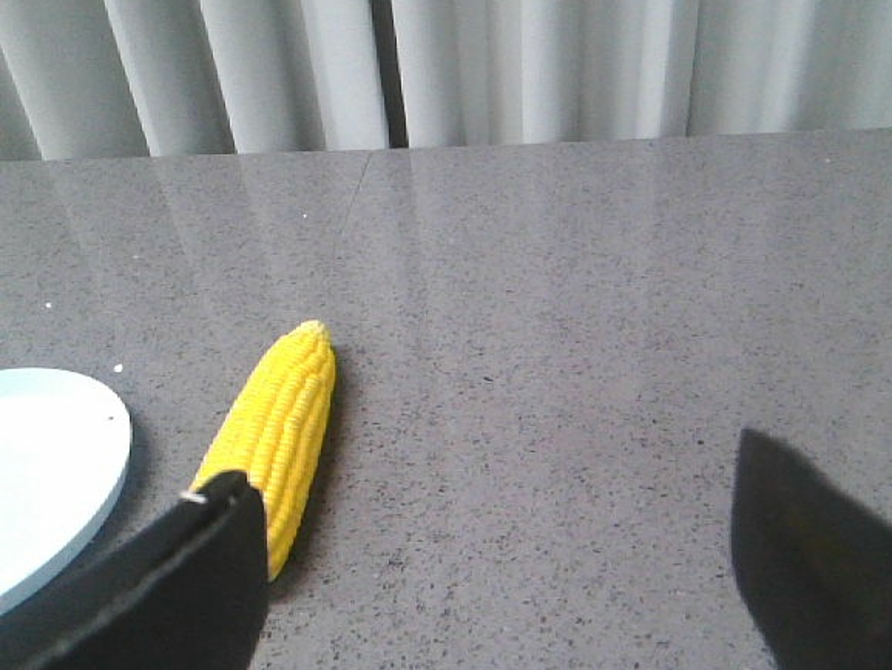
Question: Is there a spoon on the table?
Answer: No, there isn't one.

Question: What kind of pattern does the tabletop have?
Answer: Fine speckles

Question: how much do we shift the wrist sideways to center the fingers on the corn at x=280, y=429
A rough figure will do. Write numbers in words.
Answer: left: one hundred four millimetres

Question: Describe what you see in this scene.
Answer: A yellow ear of corn lies on a grey speckled surface, with part of a round, pale plate to its left. Pale vertical folds that look like a curtain run along the back. The dark, blurry fingers of a gripper show at the lower left and lower right.

